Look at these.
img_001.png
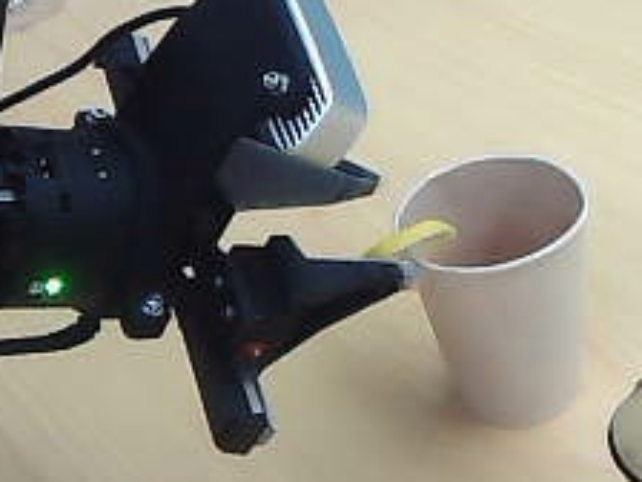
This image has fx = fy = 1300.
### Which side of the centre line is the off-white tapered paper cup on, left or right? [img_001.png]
Right.

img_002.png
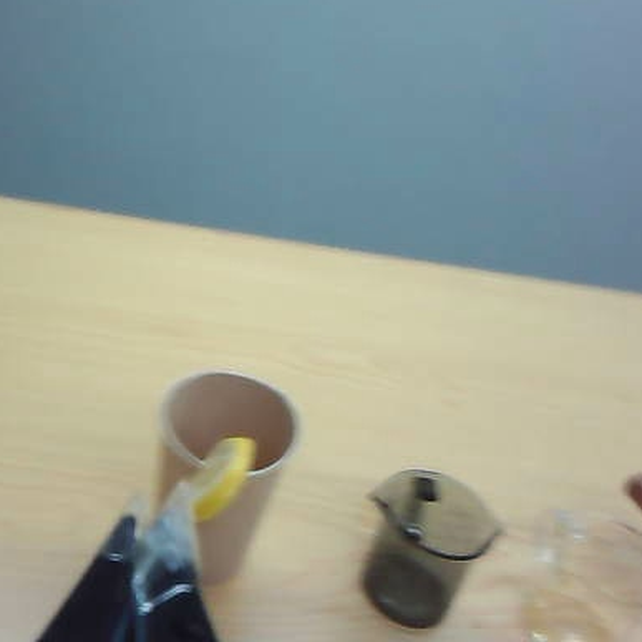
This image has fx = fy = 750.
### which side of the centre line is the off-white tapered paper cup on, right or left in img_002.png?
Left.

